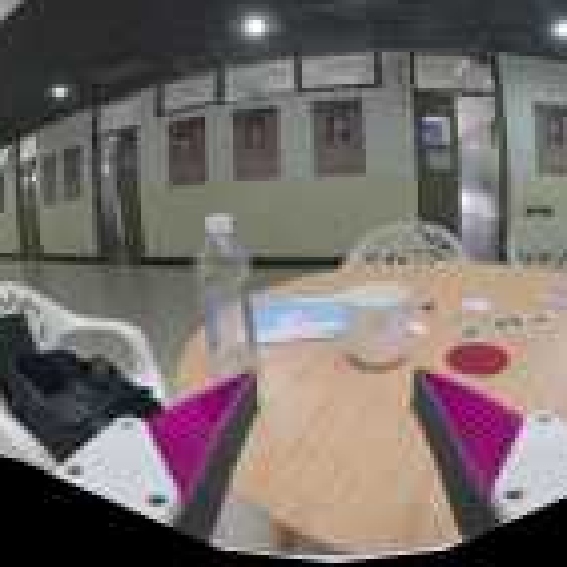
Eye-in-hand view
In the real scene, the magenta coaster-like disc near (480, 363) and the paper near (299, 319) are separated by 13.1in, point to point.
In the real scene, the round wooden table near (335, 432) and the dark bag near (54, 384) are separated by 30.9in, point to point.
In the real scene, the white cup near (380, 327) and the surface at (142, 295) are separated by 149.9in, point to point.
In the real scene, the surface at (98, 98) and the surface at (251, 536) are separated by 212.9in, point to point.
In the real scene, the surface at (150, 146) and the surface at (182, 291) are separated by 88.6in, point to point.
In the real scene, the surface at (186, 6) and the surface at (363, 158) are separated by 102.5in, point to point.
